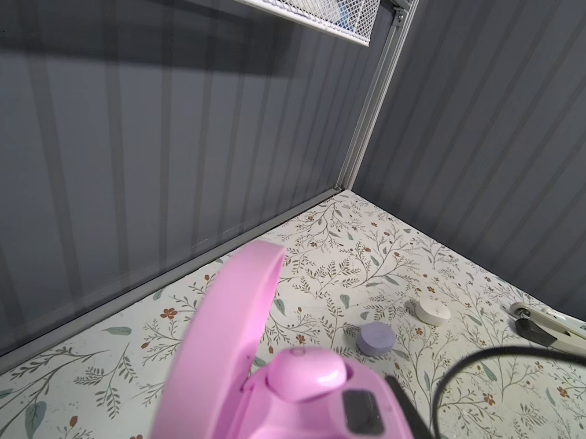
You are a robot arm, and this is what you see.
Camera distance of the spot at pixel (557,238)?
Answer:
644 mm
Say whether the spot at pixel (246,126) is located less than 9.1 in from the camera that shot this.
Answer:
no
